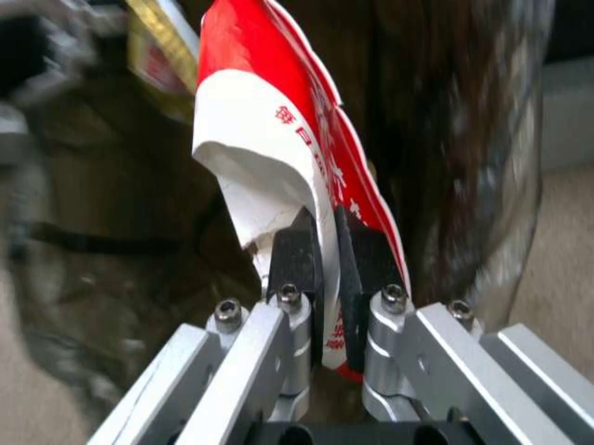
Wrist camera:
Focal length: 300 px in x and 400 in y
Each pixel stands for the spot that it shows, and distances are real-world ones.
Straight-line distance, the spot at pixel (578, 268) to the spot at pixel (299, 208): 21.3 inches.
The difference in camera distance, the spot at pixel (554, 257) minus the spot at pixel (299, 208), is 13.2 inches.
The real-world distance between the spot at pixel (576, 335) and the spot at pixel (554, 257) is approximately 3.5 inches.
Seen from the camera, the spot at pixel (266, 202) lies at a depth of 5.0 inches.
The spot at pixel (578, 268) appears at a camera distance of 17.8 inches.
The spot at pixel (554, 60) lies at roughly 14.8 inches from the camera.
The distance from the camera to the spot at pixel (554, 280) is 17.7 inches.
